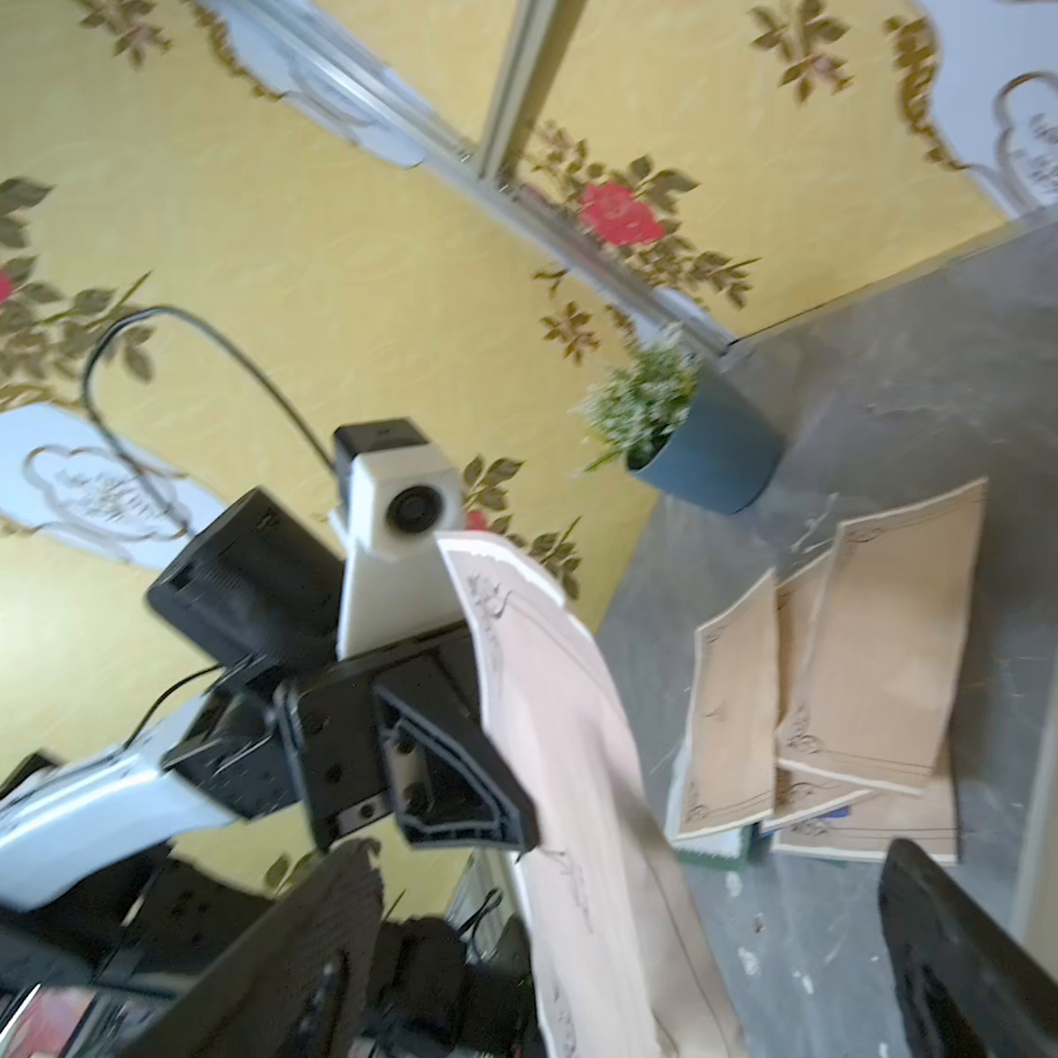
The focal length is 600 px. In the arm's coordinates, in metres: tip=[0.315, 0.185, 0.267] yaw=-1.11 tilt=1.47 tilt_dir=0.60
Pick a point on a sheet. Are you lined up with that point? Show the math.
Sheet: pixel (572, 780)
Going straight down, the gripper lands: right of the picture
Gap right in the picture ~ -0.043 m
Gap up in the picture ~ 0.042 m
Picture right, in the arm's axes = (cos(yaw), sin(yaw)) = (cos(-1.11), sin(-1.11)) = (0.445, -0.896)
Picture up, in the arm's axes = (-sin(yaw), cos(yaw)) = (0.896, 0.445)
Move = gap right * picture right + gap up * picture up = -0.043 * (0.445, -0.896) + 0.042 * (0.896, 0.445) = (0.018, 0.057) m
Target = tip + move = (0.315, 0.185) + (0.018, 0.057) = (0.333, 0.242) m
Distance to move = sqrt(0.018**2 + 0.057**2) = 0.060 m
Lined up (within 0.02 m)? 0.060 >= 0.02, so no
